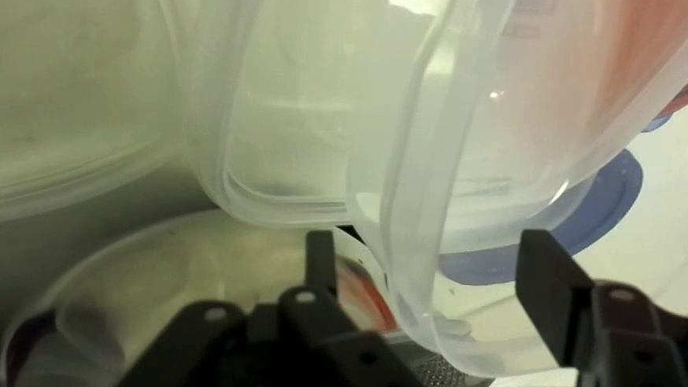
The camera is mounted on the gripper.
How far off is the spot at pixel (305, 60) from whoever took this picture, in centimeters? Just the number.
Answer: 29.3
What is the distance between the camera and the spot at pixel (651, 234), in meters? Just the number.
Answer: 0.603
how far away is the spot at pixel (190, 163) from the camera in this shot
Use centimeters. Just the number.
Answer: 31.9
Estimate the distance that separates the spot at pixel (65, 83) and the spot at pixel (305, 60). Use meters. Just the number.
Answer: 0.115
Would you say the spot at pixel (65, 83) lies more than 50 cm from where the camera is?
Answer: no
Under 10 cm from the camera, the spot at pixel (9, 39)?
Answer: no
